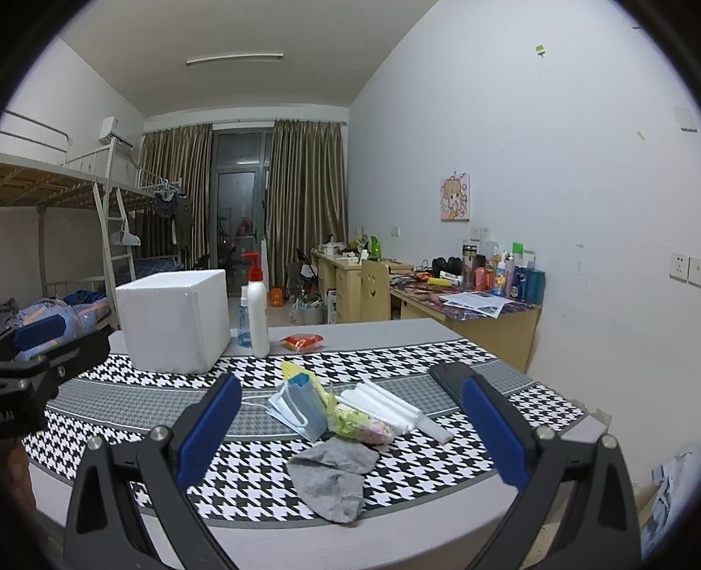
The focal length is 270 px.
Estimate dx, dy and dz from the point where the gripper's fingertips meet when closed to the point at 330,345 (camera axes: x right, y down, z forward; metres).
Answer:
(-0.044, 0.063, 0.438)

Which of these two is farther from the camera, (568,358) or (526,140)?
(526,140)

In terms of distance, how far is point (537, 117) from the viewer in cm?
81.3

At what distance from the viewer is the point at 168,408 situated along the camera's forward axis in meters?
0.300

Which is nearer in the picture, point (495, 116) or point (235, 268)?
point (495, 116)

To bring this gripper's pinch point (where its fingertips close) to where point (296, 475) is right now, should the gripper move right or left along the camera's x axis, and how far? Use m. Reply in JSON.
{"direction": "left", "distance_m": 0.053}

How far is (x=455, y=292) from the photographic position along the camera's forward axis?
1.128m

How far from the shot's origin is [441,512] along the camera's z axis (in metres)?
0.180

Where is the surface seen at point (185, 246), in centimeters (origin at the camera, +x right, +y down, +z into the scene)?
(-230.4, -73.0, 317.8)

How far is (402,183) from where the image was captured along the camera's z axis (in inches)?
87.46

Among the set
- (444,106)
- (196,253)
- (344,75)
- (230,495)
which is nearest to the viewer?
(230,495)

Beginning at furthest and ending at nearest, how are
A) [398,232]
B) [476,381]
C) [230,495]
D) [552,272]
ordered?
[398,232] > [552,272] > [230,495] > [476,381]

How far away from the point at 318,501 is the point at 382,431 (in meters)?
0.105

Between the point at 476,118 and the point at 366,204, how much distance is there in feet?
6.568

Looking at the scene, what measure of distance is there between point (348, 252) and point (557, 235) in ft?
7.654

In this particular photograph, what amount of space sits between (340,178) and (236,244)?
73.67 inches

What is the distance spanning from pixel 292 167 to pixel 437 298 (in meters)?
3.427

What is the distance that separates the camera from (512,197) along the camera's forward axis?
1096 mm

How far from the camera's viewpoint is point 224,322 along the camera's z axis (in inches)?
20.32

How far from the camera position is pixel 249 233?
3794 mm

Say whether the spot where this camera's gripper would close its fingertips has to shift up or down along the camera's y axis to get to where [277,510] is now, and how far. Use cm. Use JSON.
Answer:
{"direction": "down", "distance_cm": 15.7}

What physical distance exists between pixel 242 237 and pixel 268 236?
457 millimetres

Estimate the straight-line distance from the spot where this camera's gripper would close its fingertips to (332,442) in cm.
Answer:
18.7

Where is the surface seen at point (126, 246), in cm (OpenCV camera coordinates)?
(-181.0, -42.1, 157.9)

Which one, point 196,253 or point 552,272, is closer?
point 552,272

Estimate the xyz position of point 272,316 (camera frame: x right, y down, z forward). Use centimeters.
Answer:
(-93.3, 21.1, 312.3)

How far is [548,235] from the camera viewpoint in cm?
91.9
